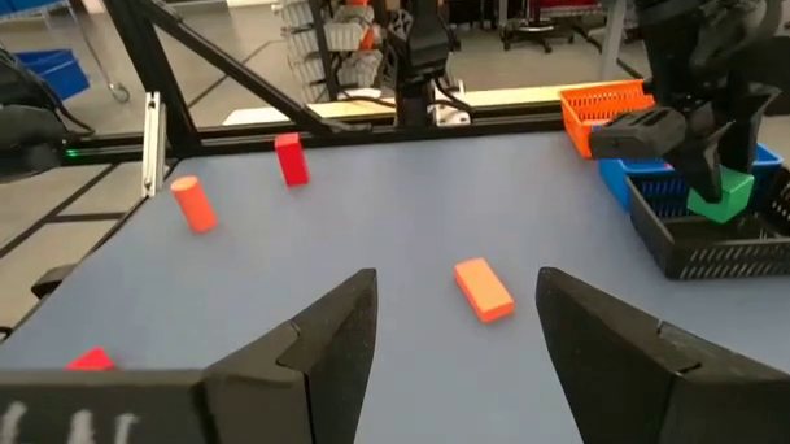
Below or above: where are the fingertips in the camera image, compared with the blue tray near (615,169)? The fingertips appear below the blue tray near (615,169) in the camera image.
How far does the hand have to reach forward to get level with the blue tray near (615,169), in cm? Around 33.3 cm to go.
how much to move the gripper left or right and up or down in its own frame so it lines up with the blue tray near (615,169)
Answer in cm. Shift 19.9 cm to the right and 5.6 cm down.
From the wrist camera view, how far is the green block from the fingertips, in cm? roughly 32.2 cm
